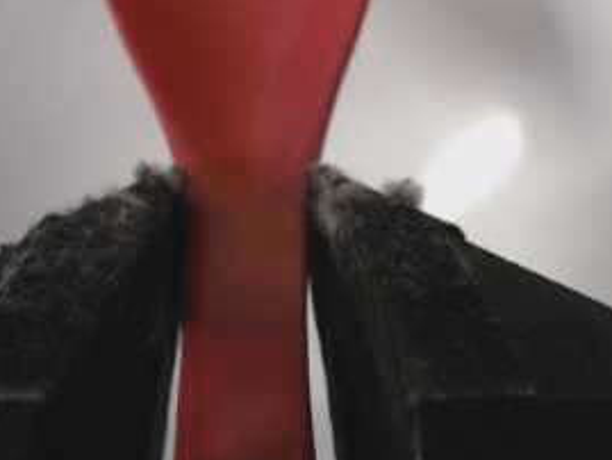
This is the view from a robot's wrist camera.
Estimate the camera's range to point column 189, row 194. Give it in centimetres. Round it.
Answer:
16 centimetres
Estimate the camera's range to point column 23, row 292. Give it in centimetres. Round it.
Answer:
11 centimetres
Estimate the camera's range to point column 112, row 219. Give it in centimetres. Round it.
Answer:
14 centimetres
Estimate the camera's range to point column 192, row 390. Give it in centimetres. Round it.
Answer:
14 centimetres
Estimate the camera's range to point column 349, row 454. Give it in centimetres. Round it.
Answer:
13 centimetres
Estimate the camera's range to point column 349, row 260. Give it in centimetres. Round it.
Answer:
13 centimetres
